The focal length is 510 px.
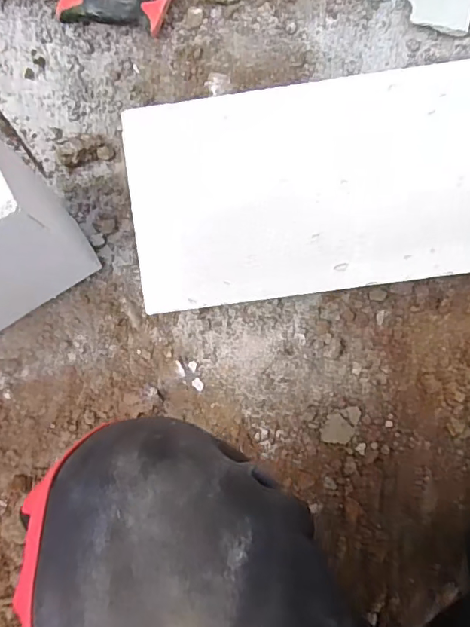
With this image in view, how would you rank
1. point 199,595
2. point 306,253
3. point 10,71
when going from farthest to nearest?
point 10,71, point 306,253, point 199,595

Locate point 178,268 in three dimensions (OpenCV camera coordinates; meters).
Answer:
(-0.055, -0.043, 0.485)

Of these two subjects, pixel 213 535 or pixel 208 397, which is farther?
pixel 208 397

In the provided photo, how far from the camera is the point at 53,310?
0.578m

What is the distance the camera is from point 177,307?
485 mm

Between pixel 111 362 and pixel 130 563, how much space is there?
0.410 meters

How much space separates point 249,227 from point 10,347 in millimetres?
308

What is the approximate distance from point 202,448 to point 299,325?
374 millimetres

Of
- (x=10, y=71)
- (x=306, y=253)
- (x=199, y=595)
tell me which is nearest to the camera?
(x=199, y=595)

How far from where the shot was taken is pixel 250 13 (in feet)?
1.818

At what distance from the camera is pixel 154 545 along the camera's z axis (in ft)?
0.628

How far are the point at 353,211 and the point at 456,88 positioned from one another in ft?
0.476

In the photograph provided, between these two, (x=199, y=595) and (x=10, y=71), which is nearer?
(x=199, y=595)

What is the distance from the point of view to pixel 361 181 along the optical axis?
475 millimetres

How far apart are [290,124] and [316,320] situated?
0.225 metres

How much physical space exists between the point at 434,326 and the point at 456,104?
23.9cm

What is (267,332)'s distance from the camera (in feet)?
1.933

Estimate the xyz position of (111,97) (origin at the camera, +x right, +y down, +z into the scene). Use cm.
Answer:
(-14.2, -24.9, 56.9)

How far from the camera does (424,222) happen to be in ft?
1.566

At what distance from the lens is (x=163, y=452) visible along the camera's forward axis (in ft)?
0.733

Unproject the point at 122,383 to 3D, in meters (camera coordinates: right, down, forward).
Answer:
(-0.130, 0.079, 0.586)

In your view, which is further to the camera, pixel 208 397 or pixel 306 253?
pixel 208 397

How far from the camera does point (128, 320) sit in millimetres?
584
